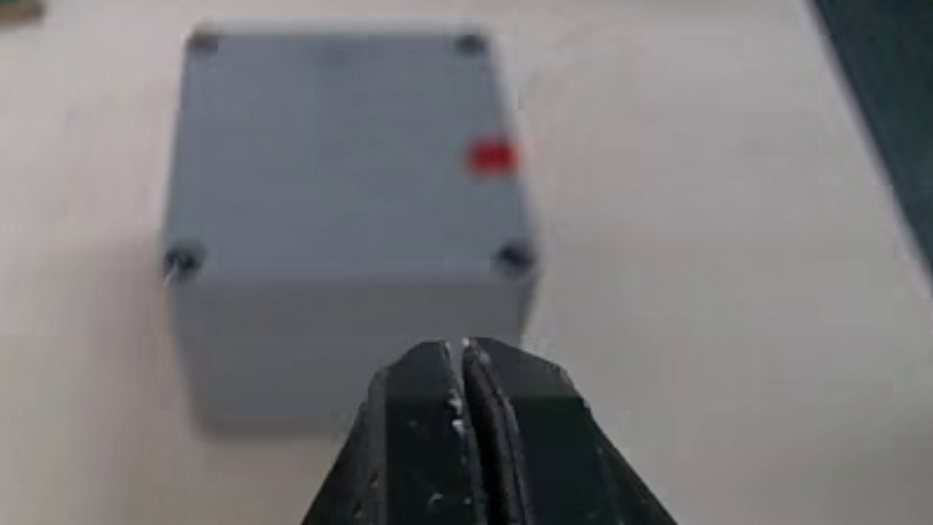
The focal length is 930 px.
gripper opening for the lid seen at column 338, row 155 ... 70 millimeters.
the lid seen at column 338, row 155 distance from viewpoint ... 190 millimeters.
